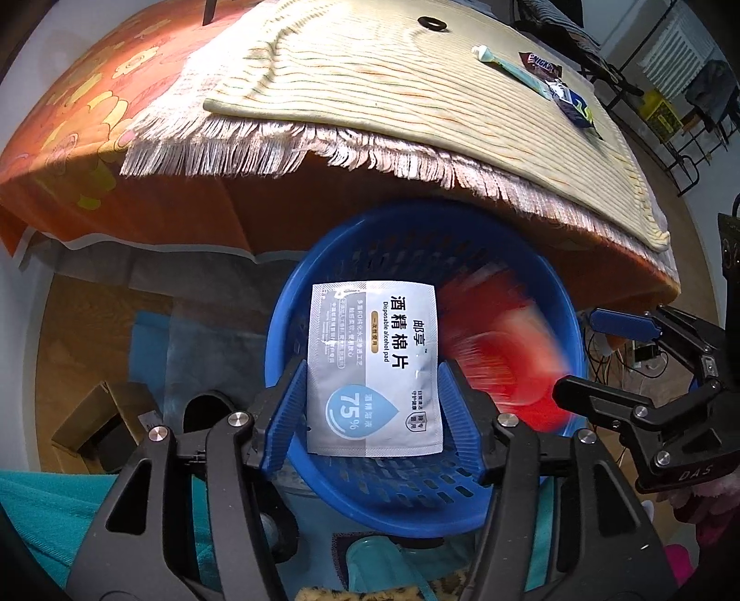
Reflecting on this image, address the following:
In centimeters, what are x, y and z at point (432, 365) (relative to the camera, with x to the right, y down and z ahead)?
(2.6, 3.1, 11.6)

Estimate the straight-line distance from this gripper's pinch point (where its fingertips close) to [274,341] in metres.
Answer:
0.062

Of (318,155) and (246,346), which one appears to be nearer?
(318,155)

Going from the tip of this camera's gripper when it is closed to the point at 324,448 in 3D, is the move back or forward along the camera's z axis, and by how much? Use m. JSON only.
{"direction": "back", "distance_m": 0.027}

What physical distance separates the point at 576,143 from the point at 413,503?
365mm

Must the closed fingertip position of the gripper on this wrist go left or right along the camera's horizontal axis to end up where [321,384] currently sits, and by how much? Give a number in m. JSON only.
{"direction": "left", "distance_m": 0.021}

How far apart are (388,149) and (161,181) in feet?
0.502

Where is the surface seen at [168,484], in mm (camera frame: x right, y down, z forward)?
(-51, 49, 45)

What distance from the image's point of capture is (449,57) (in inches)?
7.96

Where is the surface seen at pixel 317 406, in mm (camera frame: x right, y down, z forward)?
(-22, 47, 110)

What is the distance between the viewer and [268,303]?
41.3 cm

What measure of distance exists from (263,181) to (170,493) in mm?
174

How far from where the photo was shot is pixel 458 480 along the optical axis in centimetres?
20.7

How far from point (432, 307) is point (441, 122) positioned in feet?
0.419

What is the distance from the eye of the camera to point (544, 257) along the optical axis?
0.704 feet

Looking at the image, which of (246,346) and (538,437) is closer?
(538,437)

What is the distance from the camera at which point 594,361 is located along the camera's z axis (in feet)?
1.640

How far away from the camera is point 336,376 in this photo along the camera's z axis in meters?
0.114

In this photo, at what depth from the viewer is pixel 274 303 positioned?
1.360 feet

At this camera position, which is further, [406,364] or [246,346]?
[246,346]

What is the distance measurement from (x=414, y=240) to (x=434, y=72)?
0.152 metres

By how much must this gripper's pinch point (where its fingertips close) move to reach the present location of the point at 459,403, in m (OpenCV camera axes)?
(0.030, 0.002, -0.044)

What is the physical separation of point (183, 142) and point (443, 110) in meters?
0.173

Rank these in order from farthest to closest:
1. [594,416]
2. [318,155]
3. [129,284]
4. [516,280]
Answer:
[129,284] > [516,280] > [318,155] > [594,416]

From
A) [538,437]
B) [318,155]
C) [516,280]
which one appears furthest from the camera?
[516,280]

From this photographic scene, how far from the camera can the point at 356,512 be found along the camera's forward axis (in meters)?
0.131

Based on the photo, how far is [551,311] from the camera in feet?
0.721
